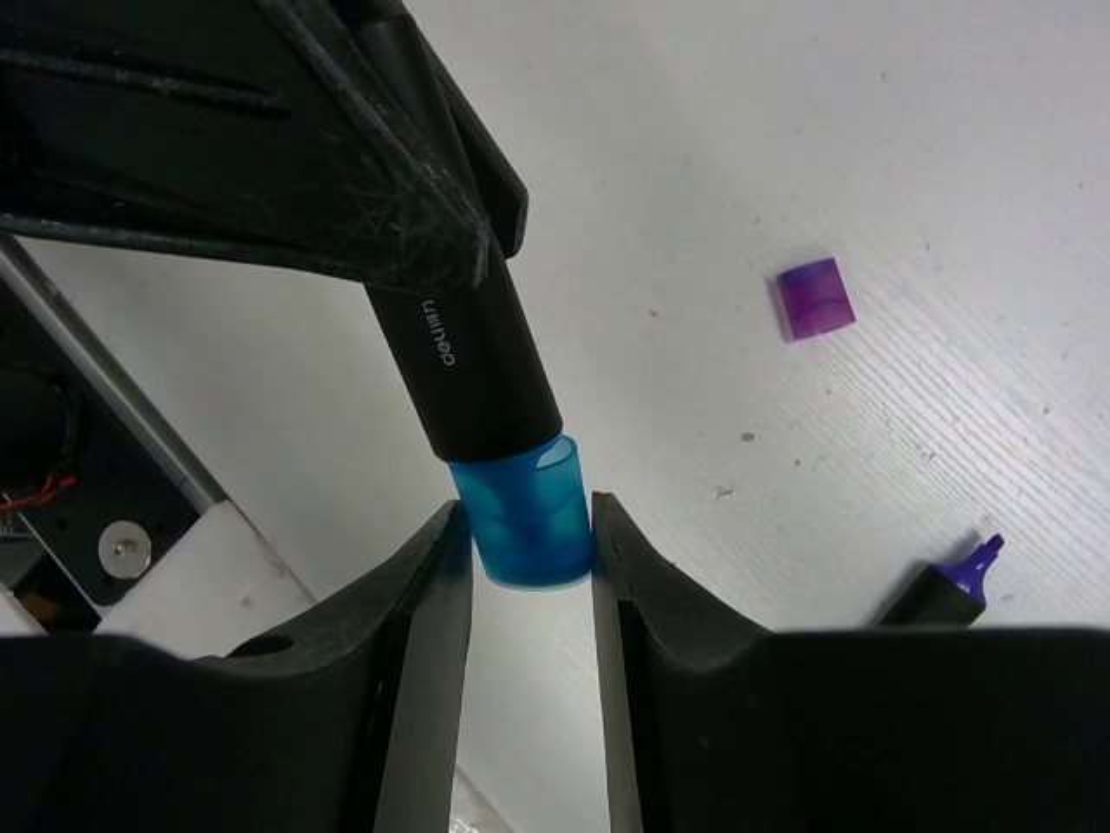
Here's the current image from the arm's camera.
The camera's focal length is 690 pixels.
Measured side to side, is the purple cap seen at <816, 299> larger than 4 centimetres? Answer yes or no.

no

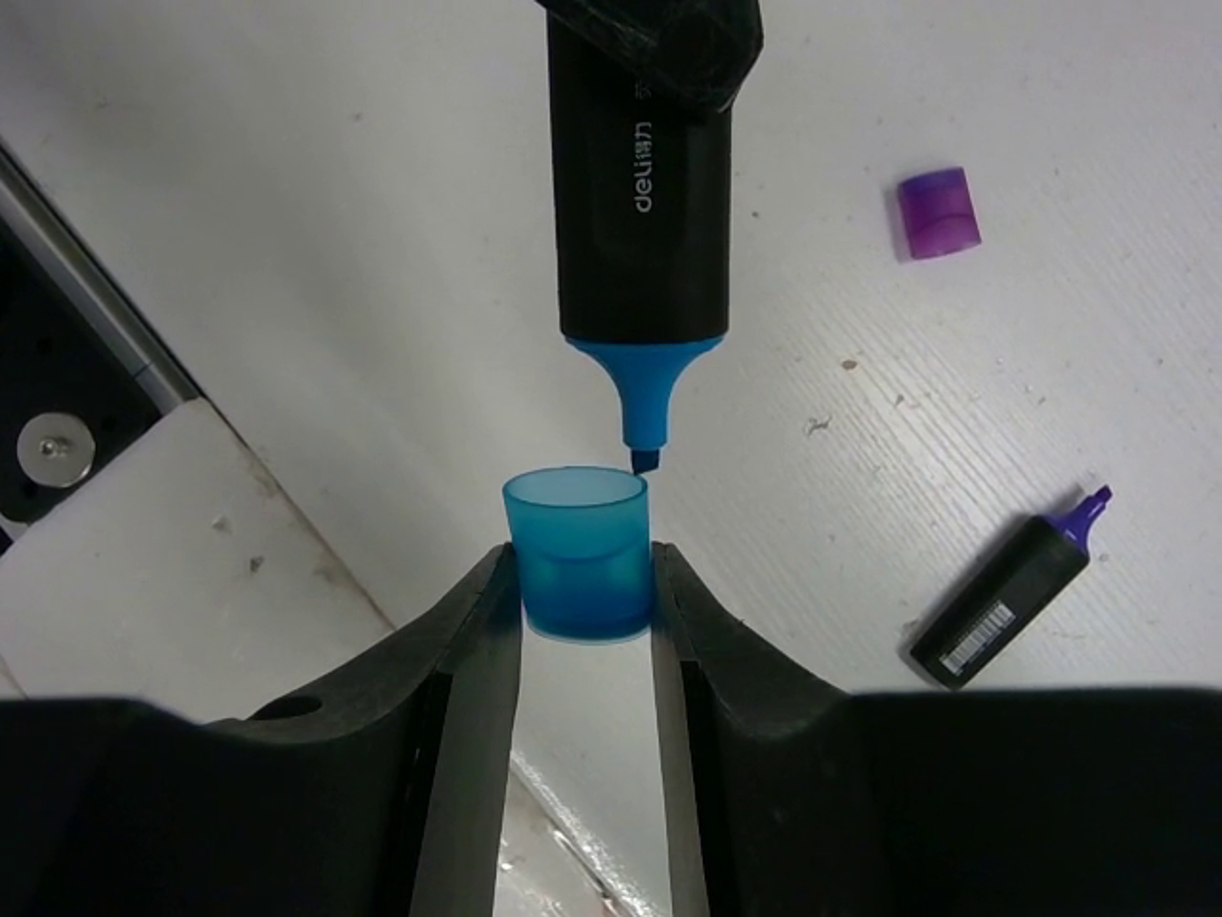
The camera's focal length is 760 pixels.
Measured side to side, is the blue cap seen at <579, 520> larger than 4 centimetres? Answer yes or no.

no

